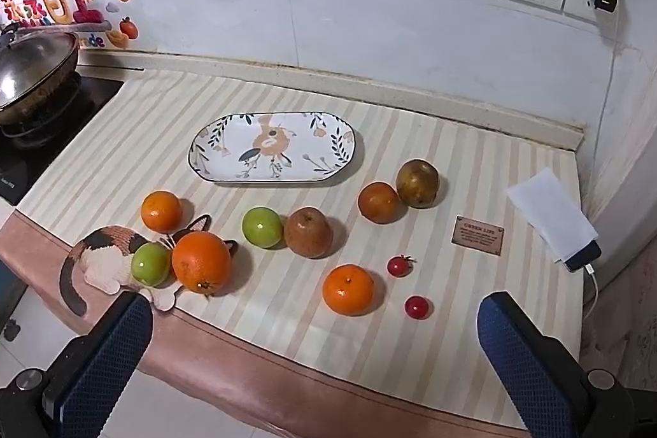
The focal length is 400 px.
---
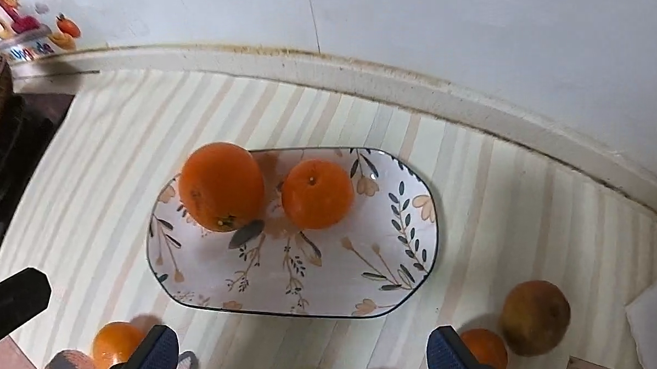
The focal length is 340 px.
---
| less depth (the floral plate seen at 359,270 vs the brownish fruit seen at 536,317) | The brownish fruit. |
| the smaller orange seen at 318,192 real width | 6 cm. |
